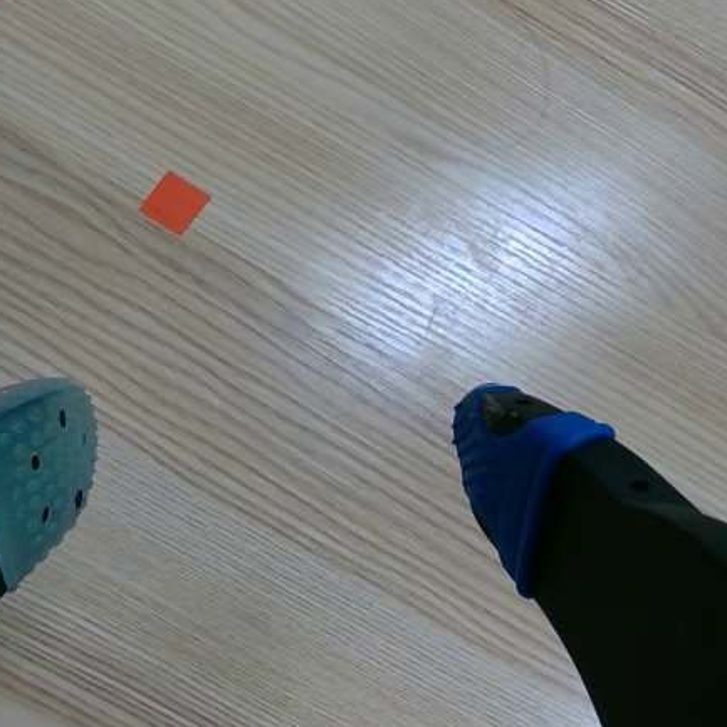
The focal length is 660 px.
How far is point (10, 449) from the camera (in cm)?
10.1
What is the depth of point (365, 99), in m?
0.275
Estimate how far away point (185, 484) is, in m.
0.236
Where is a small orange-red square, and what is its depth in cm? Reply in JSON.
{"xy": [175, 203], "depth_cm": 25.3}
